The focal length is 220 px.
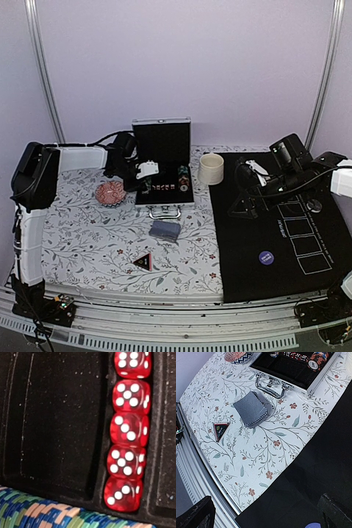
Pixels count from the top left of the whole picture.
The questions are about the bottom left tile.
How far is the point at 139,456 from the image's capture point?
10.1cm

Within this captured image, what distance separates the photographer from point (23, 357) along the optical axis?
0.145 metres

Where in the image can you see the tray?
(58, 419)

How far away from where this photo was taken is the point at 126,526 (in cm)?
9.3

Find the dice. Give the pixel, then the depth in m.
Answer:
(129, 425), 0.102 m

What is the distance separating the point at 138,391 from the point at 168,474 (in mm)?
45

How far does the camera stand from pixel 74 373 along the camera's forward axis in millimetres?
134

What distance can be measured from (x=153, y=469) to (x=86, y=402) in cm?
5.6

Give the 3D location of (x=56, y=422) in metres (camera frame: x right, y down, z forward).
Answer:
(-0.020, -0.011, 0.138)

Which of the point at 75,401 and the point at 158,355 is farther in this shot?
the point at 75,401

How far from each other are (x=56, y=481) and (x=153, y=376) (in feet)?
0.279

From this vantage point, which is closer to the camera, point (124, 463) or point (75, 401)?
point (124, 463)

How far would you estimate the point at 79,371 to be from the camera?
132 millimetres

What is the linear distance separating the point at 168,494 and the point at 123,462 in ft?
0.098

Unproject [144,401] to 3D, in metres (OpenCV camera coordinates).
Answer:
(0.027, -0.019, 0.101)

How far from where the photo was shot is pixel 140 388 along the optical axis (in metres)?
0.100

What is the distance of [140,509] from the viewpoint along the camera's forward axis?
99 mm

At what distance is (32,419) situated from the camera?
0.148 meters
